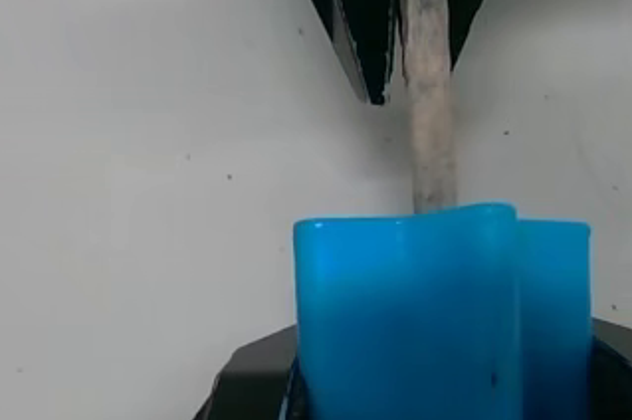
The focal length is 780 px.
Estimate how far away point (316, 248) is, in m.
0.079
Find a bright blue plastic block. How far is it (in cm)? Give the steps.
Location: (440, 321)
Opposite edges: (300, 362), (587, 356)
Span in pixels = √((587 - 300)² + (362 - 356)²) = 287 px
True span ≈ 3.0 cm
Distance from the camera = focal length × true span / span in pixels = 780 × 3.0 / 287 = 8.2 cm
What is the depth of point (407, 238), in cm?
7.7
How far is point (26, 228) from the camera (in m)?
0.104
